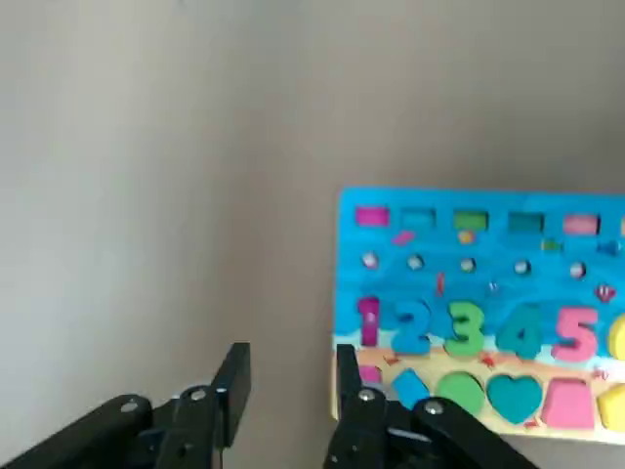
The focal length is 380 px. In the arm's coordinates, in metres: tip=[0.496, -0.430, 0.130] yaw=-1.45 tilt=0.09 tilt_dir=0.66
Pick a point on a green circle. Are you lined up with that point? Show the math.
Green circle: pixel (461, 393)
Spot straight below the gripper: (314, 297)
Offset right in the picture ≈ 0.110 m
Offset up in the picture ≈ -0.069 m
Picture right, in the arm's axes = (cos(yaw), sin(yaw)) = (cos(-1.45), sin(-1.45)) = (0.121, -0.993)
Picture up, in the arm's axes = (-sin(yaw), cos(yaw)) = (0.993, 0.121)
Move = offset right · picture right + offset up · picture up = 0.110 · (0.121, -0.993) + (-0.069) · (0.993, 0.121) = (-0.055, -0.118) m
Goal = tip + move = (0.496, -0.430) + (-0.055, -0.118) = (0.441, -0.548) m
Length of the move = √((-0.055)² + (-0.118)²) = 0.130 m
Lined up (within 0.02 m)? 0.130 ≥ 0.02, so no
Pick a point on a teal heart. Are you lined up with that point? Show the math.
Teal heart: pixel (515, 399)
Spot straight below the gripper: (314, 297)
Offset right in the picture ≈ 0.148 m
Offset up in the picture ≈ -0.072 m
Picture right, in the arm's axes = (cos(yaw), sin(yaw)) = (cos(-1.45), sin(-1.45)) = (0.121, -0.993)
Picture up, in the arm's axes = (-sin(yaw), cos(yaw)) = (0.993, 0.121)
Move = offset right · picture right + offset up · picture up = 0.148 · (0.121, -0.993) + (-0.072) · (0.993, 0.121) = (-0.054, -0.156) m
Goal = tip + move = (0.496, -0.430) + (-0.054, -0.156) = (0.442, -0.586) m
Length of the move = √((-0.054)² + (-0.156)²) = 0.165 m
Lined up (within 0.02 m)? 0.165 ≥ 0.02, so no
